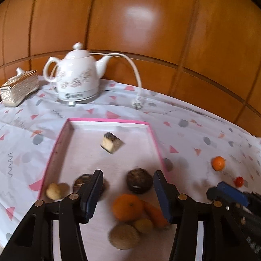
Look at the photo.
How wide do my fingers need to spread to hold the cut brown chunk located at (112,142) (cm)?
approximately 4 centimetres

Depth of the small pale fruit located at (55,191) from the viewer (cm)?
approximately 14 centimetres

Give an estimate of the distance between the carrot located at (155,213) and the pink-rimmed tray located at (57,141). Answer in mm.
approximately 199 millimetres

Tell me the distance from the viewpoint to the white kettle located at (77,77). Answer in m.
approximately 0.30 metres

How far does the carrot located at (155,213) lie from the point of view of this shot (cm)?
approximately 14 centimetres

